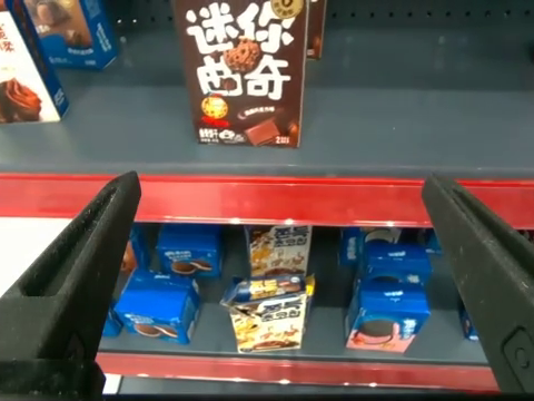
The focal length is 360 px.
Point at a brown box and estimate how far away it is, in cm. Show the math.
Position in the image: (241, 35)
Edges: (185, 73), (303, 73)
Size in the image = 303 - 185 = 118 px
True size: about 8.8 cm
Distance from the camera = focal length * true size / size in the image = 360 * 8.8 / 118 = 26.8 cm
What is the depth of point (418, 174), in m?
0.288
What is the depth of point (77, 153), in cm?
31.2
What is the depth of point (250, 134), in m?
0.303
